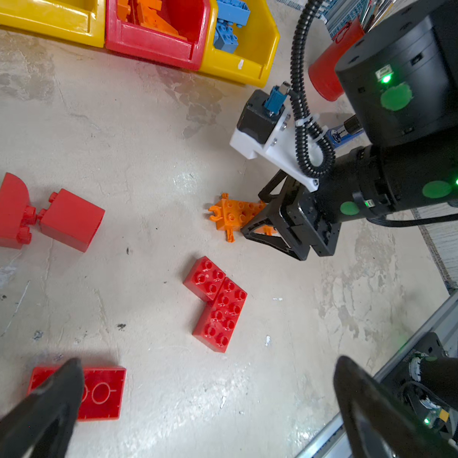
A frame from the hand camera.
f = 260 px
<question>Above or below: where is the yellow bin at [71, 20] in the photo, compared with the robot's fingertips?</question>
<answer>above</answer>
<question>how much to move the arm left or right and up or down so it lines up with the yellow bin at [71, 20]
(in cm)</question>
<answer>13.5 left, 14.2 up</answer>
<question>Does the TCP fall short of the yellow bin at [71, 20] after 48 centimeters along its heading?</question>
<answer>no</answer>
